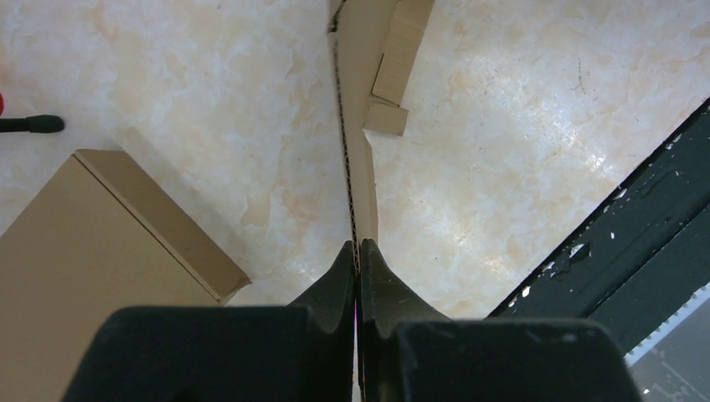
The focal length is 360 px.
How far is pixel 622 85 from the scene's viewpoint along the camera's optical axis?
0.324 metres

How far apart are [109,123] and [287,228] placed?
213 mm

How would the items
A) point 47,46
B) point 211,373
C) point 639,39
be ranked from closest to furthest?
point 211,373
point 639,39
point 47,46

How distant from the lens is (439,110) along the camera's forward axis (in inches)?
13.40

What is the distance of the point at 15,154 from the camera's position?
38.0 centimetres

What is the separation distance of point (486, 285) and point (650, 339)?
0.534 ft

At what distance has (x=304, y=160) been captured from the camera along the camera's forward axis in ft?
1.169

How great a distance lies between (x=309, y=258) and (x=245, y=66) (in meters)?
0.199

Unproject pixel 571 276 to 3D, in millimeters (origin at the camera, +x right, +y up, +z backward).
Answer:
(204, -73, -347)

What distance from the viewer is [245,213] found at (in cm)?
36.8

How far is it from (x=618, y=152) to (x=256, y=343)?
0.393 meters

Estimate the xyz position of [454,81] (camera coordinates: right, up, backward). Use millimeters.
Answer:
(87, 111, -336)

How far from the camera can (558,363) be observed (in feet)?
0.101

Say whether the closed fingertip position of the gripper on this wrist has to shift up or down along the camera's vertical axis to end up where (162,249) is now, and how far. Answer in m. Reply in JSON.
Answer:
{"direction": "down", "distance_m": 0.023}

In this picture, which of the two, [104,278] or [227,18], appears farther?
[227,18]

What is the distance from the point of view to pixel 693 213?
12.96 inches

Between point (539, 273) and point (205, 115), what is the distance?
36.4 centimetres

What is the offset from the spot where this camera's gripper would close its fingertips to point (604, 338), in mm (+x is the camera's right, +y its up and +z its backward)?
(23, 7, 116)

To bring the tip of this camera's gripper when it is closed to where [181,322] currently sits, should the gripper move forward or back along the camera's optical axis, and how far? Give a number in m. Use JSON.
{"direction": "back", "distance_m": 0.116}

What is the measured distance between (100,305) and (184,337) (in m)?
0.375

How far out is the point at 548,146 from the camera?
1.103ft

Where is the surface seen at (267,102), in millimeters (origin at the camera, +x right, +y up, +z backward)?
(-91, 96, -352)

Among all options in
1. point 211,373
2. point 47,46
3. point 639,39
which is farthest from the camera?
point 47,46

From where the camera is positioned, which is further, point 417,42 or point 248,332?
point 417,42

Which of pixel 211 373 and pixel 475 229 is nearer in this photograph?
pixel 211 373

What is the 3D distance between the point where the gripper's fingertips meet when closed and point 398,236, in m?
0.213

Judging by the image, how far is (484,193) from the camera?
34.6 centimetres
